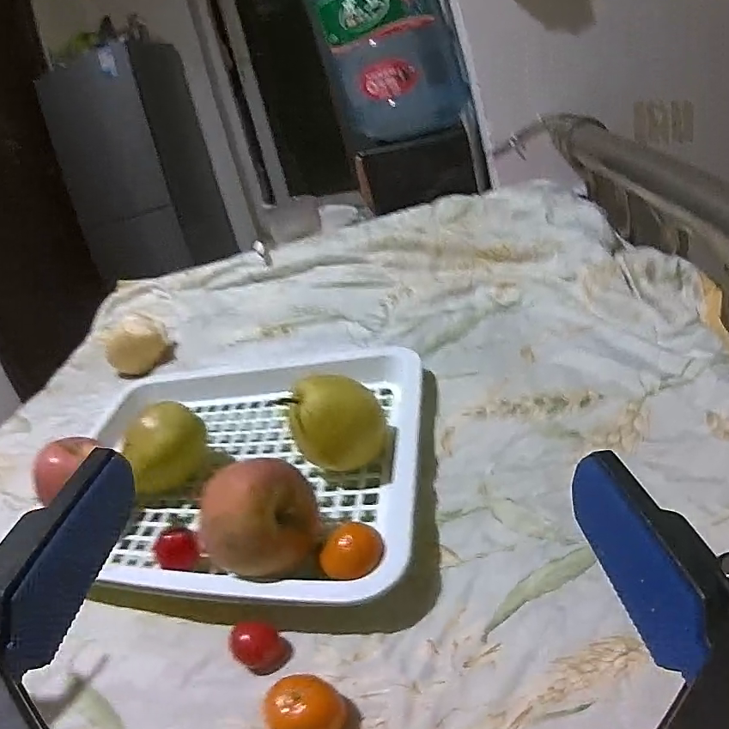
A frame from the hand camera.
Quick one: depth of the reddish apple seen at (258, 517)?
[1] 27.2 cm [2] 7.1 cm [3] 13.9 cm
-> [1]
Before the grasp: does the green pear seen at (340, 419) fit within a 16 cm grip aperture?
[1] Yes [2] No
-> [1]
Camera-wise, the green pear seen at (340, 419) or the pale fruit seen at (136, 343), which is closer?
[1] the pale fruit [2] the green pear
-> [2]
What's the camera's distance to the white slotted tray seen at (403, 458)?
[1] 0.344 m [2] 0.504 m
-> [1]
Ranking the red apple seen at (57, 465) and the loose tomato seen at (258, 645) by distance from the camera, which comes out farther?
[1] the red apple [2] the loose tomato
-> [1]
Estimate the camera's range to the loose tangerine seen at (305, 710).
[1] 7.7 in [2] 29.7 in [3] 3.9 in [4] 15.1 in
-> [1]
